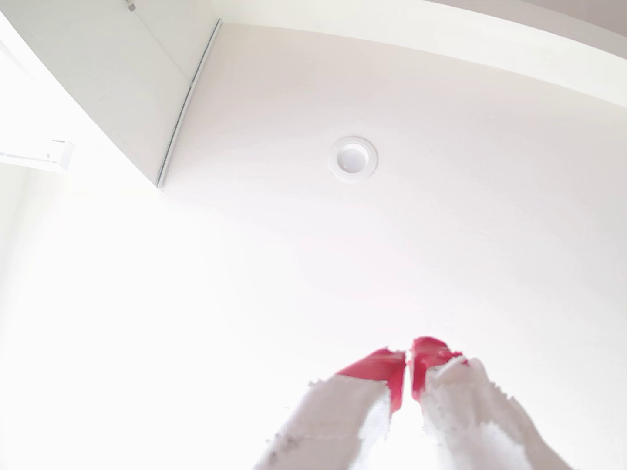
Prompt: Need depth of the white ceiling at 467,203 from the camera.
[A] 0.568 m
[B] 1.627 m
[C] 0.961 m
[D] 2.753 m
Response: C

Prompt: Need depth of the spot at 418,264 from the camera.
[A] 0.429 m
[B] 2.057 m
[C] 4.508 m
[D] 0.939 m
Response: D

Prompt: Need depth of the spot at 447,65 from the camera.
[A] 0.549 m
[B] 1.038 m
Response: B

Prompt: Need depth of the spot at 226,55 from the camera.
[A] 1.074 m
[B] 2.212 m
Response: A

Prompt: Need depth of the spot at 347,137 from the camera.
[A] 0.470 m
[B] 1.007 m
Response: B

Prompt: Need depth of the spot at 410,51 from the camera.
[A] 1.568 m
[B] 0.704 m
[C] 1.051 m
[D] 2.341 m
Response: C

